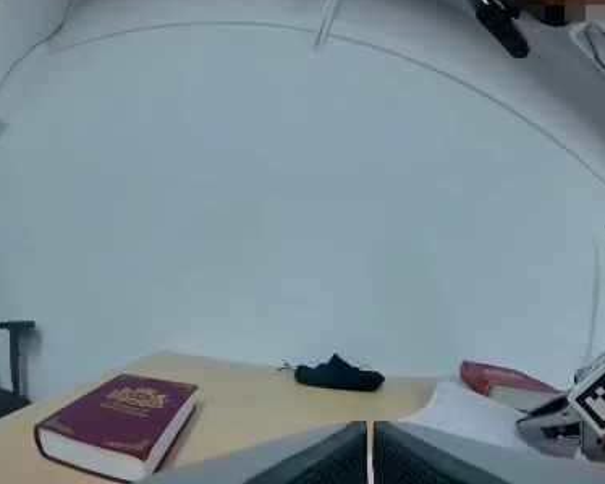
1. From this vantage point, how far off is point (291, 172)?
Maybe 844 mm.
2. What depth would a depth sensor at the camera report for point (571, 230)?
Approximately 843 mm.
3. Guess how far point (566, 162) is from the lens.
About 938 mm.
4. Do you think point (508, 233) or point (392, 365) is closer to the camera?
That would be point (392, 365).
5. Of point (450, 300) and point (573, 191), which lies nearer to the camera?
Going with point (450, 300).
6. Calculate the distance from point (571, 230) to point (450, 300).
It comes to 947 mm.
